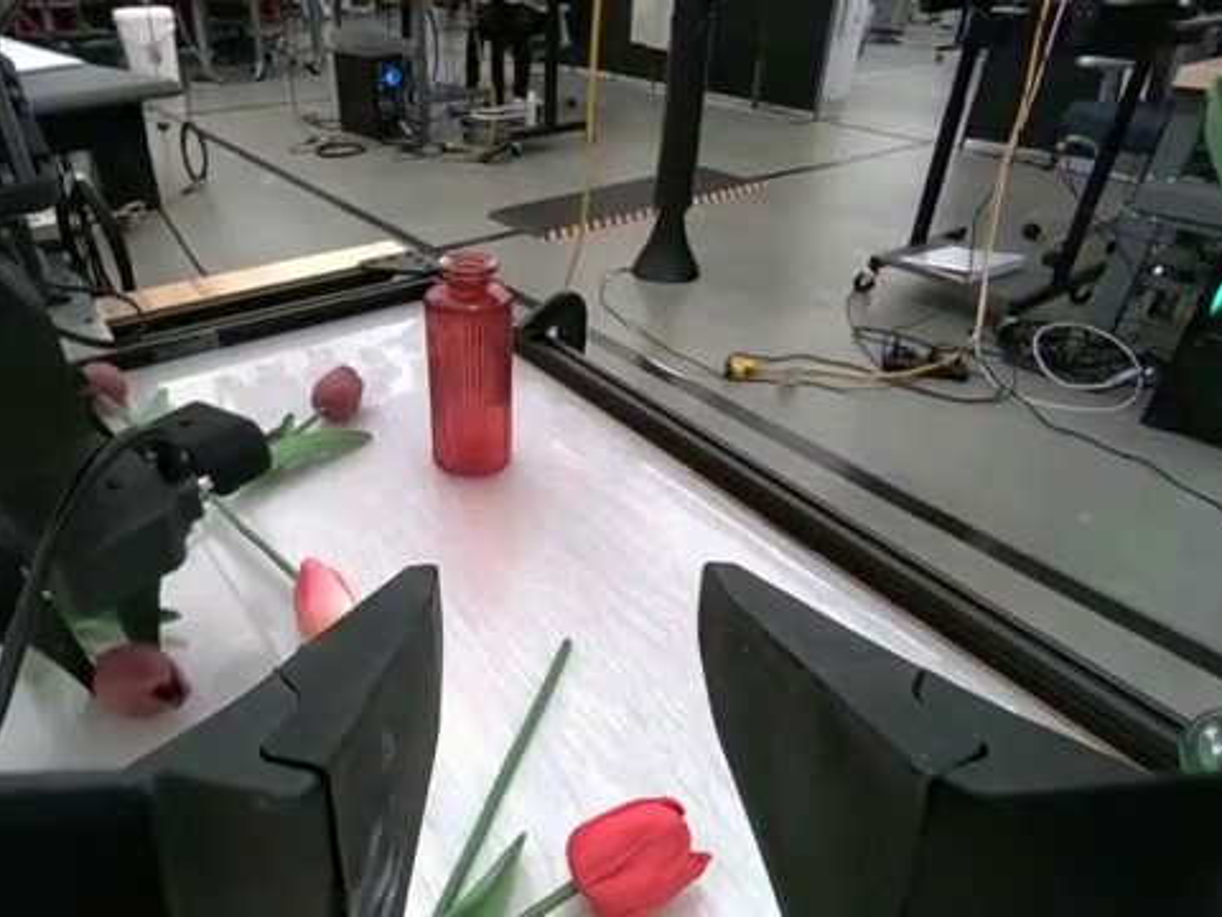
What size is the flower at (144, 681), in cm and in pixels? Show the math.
Real span ≈ 3.6 cm
Edges: (95, 681), (184, 681)
Span in pixels = 184 − 95 = 89 px
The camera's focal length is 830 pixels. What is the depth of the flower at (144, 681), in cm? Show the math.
Depth = focal length × real span ÷ span in pixels = 830 × 3.6 ÷ 89 = 33.6 cm
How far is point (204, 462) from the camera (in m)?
0.352
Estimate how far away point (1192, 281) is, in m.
2.393
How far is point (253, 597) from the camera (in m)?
0.432
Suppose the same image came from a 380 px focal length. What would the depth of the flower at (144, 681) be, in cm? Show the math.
Depth = focal length × real span ÷ span in pixels = 380 × 3.6 ÷ 89 = 15.4 cm
